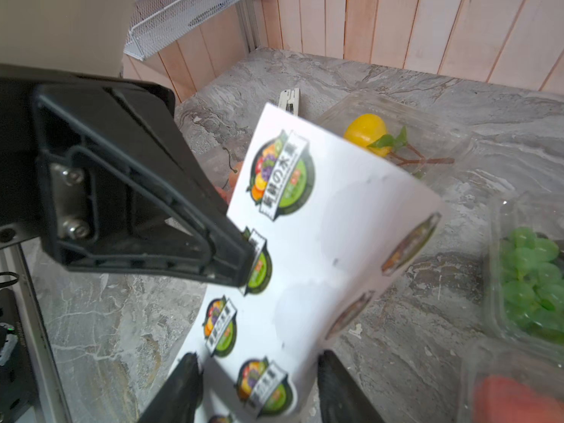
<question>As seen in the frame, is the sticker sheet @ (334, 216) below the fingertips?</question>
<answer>no</answer>
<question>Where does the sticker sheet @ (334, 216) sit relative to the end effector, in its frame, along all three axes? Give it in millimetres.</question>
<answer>right by 19, up by 59, back by 3</answer>
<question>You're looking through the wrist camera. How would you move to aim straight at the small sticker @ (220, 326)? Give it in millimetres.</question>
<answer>left by 15, up by 14</answer>
